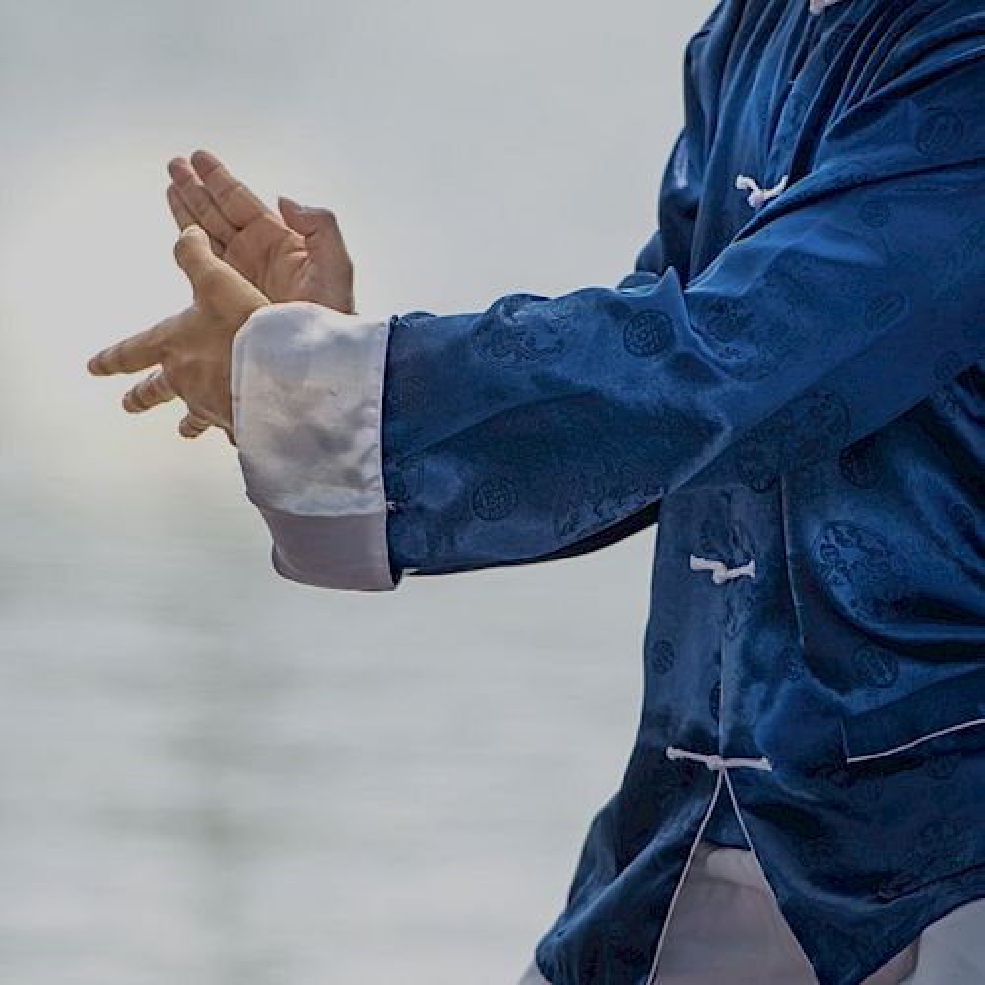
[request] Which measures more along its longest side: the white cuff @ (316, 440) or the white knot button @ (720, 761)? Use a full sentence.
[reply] When the white cuff @ (316, 440) is compared to the white knot button @ (720, 761), the one with the greater longest dimension is the white cuff.
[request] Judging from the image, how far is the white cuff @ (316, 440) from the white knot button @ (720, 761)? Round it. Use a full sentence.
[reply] Going straight from the white cuff @ (316, 440) to the white knot button @ (720, 761) covers 1 foot.
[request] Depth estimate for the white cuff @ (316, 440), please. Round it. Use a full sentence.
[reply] The camera's distance to the white cuff @ (316, 440) comes out to 8 feet.
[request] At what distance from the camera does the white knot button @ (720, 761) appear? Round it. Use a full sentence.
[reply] From where the picture was taken, the white knot button @ (720, 761) is about 8 feet away.
